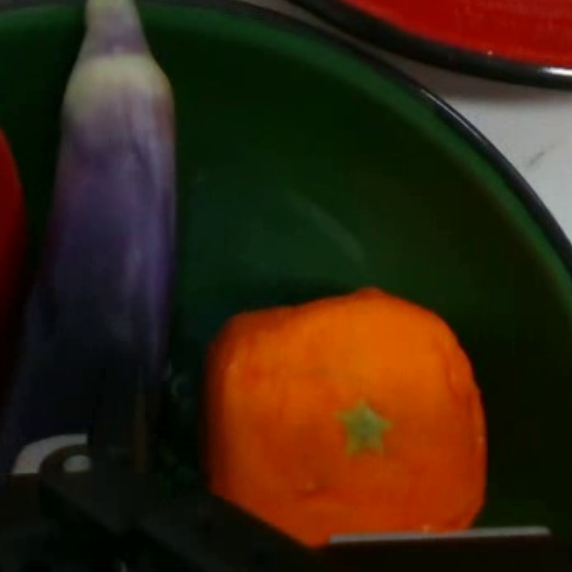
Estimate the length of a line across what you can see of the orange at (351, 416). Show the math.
Physical size ≈ 4.9 cm
Edges: (207, 433), (482, 401)
Apparent size = sqrt((482 - 207)^2 + (433 - 401)^2) = 277 px
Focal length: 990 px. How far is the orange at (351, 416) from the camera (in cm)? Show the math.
Depth = focal length * physical size / apparent size = 990 * 4.9 / 277 = 17.5 cm
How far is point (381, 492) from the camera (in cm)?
17.0
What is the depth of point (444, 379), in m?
0.174
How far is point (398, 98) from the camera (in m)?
0.207
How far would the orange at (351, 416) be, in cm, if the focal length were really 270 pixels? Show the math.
Depth = focal length * physical size / apparent size = 270 * 4.9 / 277 = 4.8 cm
